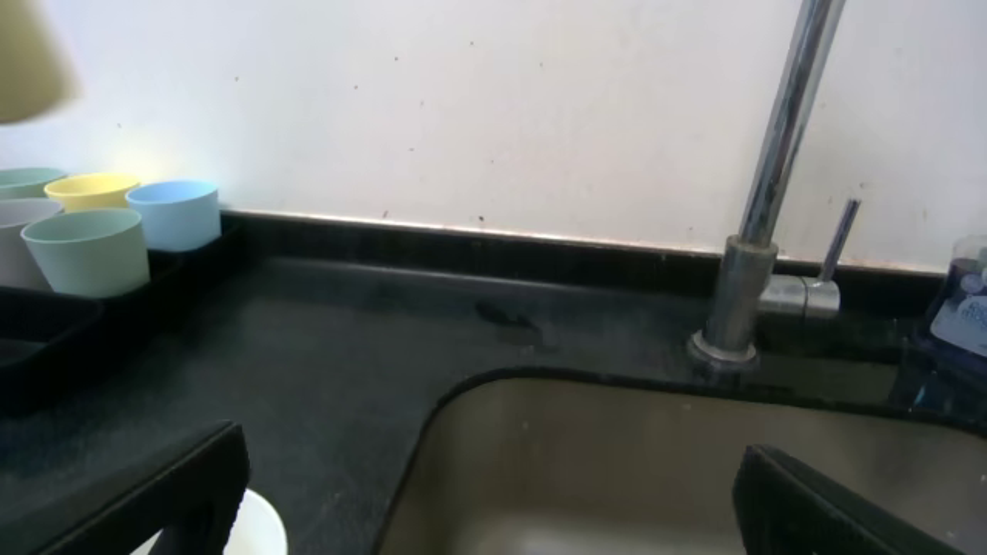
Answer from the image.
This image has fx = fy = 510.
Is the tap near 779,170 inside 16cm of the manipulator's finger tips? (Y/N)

N

